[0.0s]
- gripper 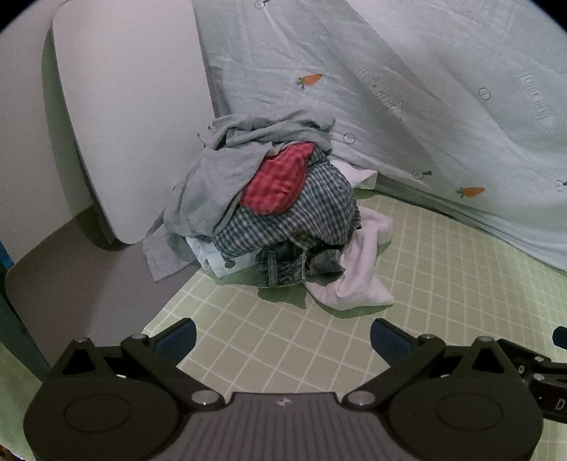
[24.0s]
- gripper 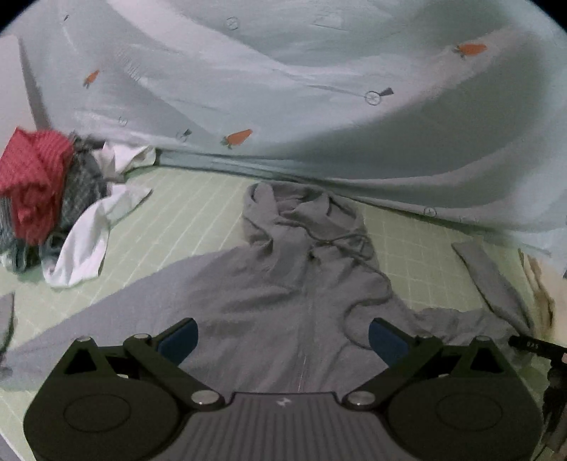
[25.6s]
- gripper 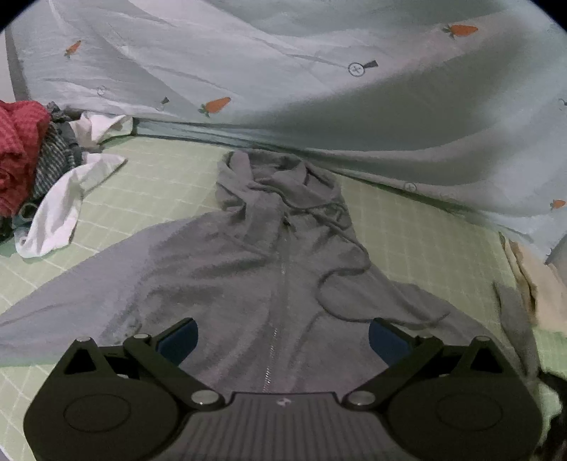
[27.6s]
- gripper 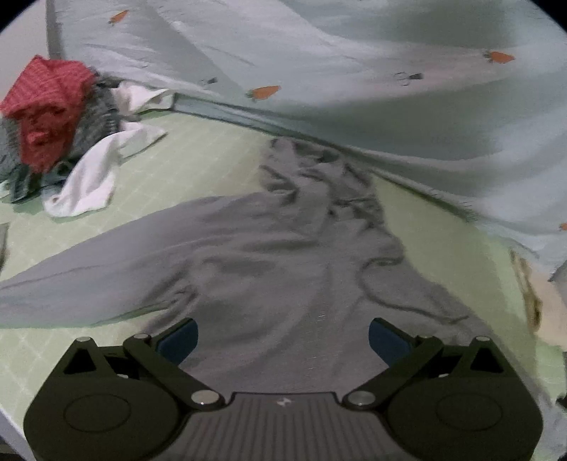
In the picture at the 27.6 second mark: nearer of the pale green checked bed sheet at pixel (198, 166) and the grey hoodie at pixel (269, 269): the grey hoodie
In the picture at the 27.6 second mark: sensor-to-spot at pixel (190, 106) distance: 55 cm
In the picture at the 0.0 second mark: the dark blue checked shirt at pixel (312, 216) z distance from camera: 42 cm
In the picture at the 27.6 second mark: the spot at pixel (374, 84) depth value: 39 cm
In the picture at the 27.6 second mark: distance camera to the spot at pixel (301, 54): 41 cm
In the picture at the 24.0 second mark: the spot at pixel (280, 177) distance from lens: 56 cm
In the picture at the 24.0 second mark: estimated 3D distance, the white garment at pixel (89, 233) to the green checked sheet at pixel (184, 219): 19 cm
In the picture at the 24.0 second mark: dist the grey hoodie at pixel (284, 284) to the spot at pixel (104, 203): 38 cm
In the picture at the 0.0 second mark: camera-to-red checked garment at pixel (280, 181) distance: 39 cm
